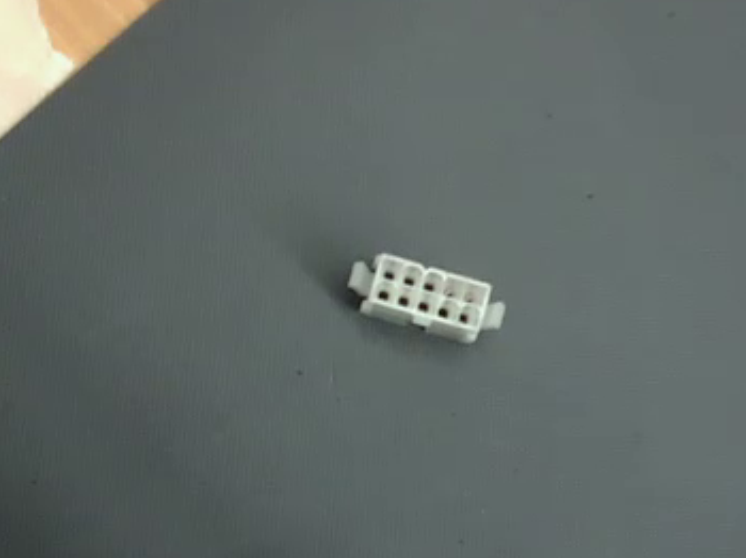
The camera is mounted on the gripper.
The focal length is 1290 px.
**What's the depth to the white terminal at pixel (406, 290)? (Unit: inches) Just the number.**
10

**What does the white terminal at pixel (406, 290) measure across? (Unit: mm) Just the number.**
12

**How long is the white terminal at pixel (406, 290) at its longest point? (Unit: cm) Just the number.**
3

